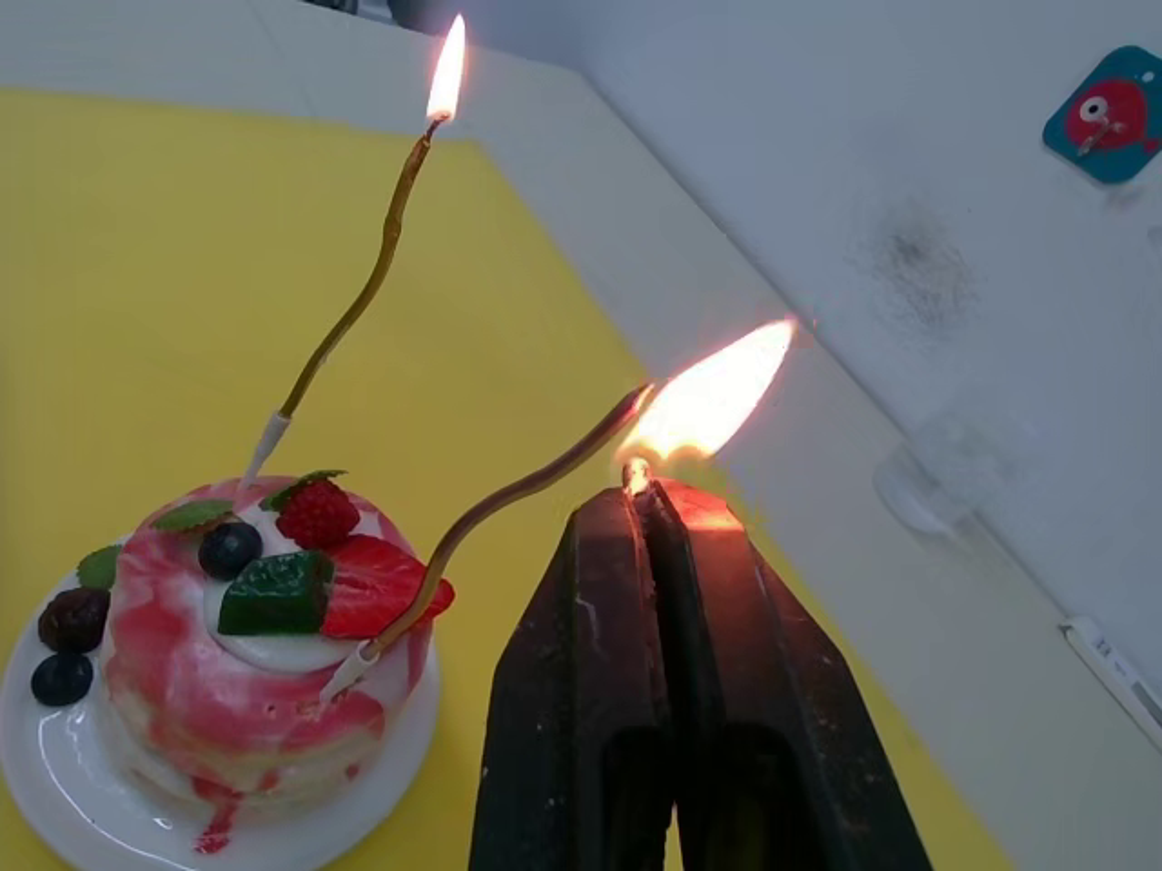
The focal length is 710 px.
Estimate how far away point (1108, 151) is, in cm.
53.2
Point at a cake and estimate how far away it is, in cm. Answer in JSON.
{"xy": [244, 594], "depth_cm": 16.8}
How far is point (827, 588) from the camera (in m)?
0.434
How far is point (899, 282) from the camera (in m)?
0.651
